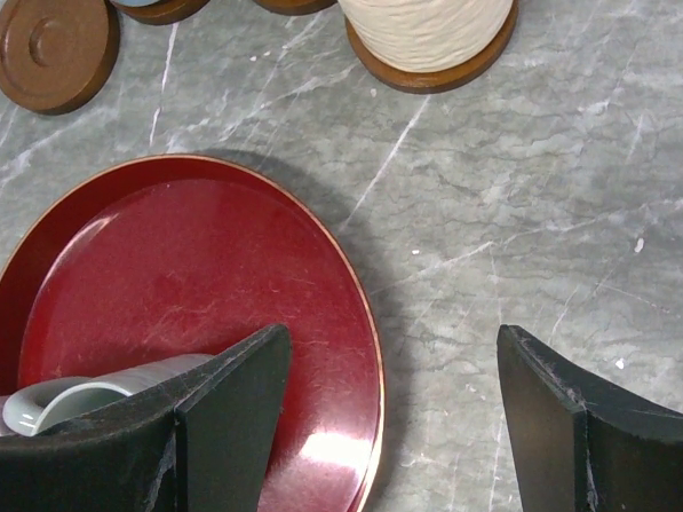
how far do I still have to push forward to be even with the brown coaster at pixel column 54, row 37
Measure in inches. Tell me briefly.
11.6 inches more.
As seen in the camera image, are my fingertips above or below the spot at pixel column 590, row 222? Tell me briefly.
The fingertips appear below the spot at pixel column 590, row 222 in the camera image.
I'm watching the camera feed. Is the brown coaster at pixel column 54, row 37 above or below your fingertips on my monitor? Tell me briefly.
The brown coaster at pixel column 54, row 37 appears above the fingertips in the camera image.
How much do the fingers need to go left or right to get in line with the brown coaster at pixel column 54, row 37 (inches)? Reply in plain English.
Roughly 10.6 inches left for the brown coaster at pixel column 54, row 37.
